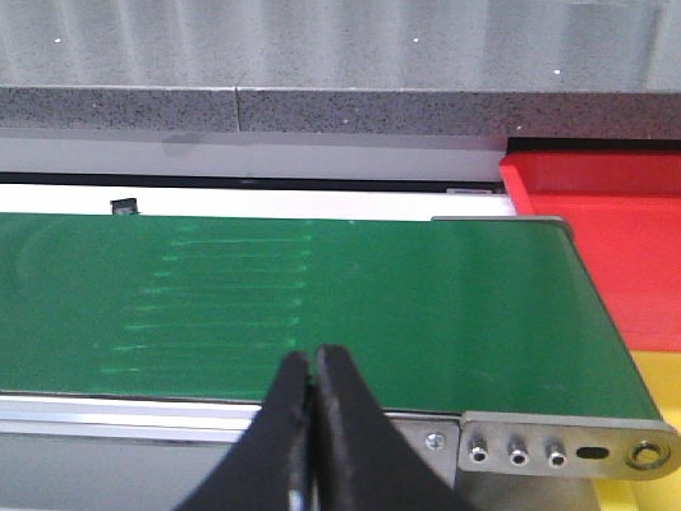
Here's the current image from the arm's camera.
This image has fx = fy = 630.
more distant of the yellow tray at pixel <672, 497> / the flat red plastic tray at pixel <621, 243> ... The flat red plastic tray.
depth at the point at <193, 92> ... 50.7 centimetres.
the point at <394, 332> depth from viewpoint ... 28.6 centimetres.
